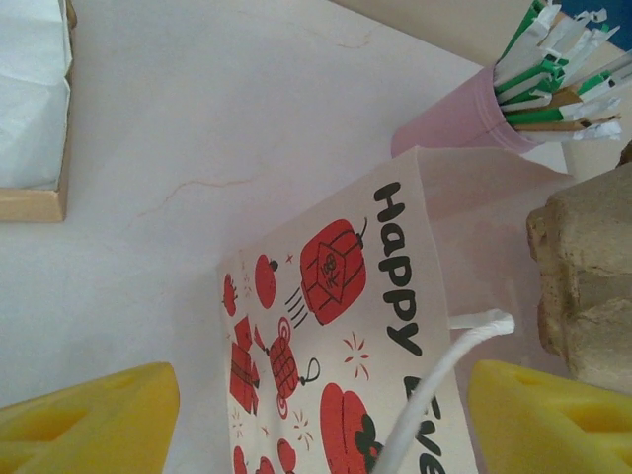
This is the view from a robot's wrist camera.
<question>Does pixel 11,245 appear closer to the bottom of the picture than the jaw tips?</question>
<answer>no</answer>
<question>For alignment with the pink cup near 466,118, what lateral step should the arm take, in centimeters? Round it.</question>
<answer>15 cm right</answer>
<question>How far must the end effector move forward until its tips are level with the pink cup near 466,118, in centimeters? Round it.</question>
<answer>35 cm</answer>
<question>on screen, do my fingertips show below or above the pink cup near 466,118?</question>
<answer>below</answer>
